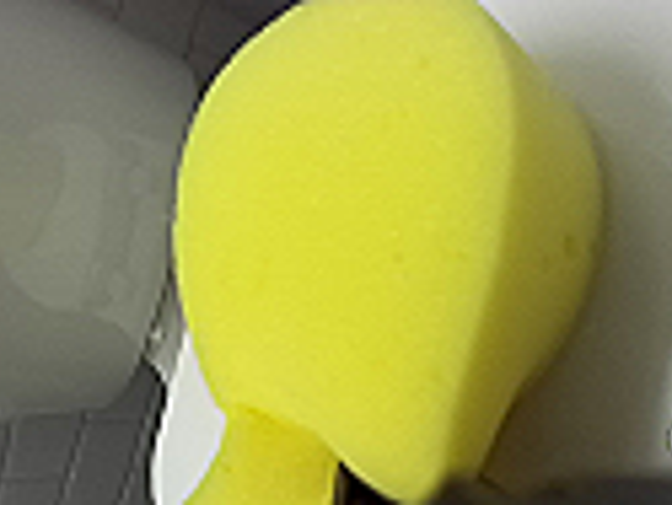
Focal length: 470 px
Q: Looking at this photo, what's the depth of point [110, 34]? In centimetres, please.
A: Estimated at 36.1 cm.
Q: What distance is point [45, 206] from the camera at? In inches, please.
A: Somewhere near 12.6 in.
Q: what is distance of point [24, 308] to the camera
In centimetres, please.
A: Roughly 33.0 cm from the viewpoint.
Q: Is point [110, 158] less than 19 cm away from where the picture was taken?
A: No.
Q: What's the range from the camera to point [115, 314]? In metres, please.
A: 0.375 m from the camera.
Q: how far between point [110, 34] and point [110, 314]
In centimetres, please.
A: That's roughly 22.3 cm.
